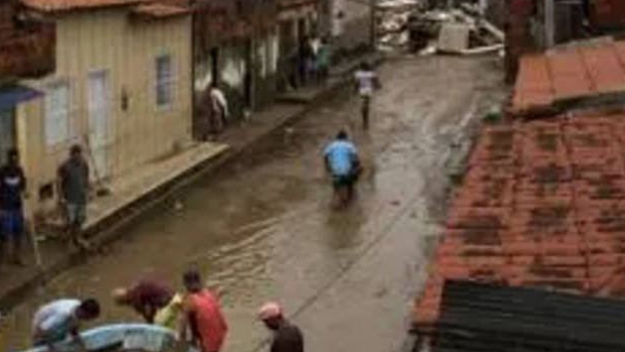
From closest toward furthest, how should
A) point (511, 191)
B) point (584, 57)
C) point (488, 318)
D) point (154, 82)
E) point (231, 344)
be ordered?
1. point (488, 318)
2. point (511, 191)
3. point (231, 344)
4. point (584, 57)
5. point (154, 82)

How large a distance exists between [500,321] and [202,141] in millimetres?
20591

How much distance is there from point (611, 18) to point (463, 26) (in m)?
13.9

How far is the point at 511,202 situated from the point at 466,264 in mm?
2024

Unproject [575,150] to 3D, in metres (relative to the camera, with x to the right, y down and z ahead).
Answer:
(2.48, -0.25, 11.81)

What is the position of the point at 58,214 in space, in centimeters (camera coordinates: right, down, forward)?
(-399, 61, 1880)

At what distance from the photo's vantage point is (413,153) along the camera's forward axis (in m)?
27.4

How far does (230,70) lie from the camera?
97.3 ft

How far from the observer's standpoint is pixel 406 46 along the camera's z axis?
1903 inches

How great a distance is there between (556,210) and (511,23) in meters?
25.4

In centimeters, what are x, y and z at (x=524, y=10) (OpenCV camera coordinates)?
(569, -447, 3318)

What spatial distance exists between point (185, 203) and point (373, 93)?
47.3 ft

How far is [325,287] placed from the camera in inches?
674

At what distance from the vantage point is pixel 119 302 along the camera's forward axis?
1290 centimetres

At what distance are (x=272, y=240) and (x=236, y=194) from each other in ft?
11.1

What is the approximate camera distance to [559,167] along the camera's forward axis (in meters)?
11.2

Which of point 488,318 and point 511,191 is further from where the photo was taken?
point 511,191

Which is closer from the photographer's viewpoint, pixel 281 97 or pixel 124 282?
pixel 124 282

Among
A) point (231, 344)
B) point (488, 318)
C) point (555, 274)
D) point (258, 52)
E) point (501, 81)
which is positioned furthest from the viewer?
point (501, 81)

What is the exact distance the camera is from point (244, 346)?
47.2ft

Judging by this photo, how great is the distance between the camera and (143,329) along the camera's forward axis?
493 inches

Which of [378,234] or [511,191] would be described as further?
[378,234]

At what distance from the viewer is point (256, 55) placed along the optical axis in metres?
31.6
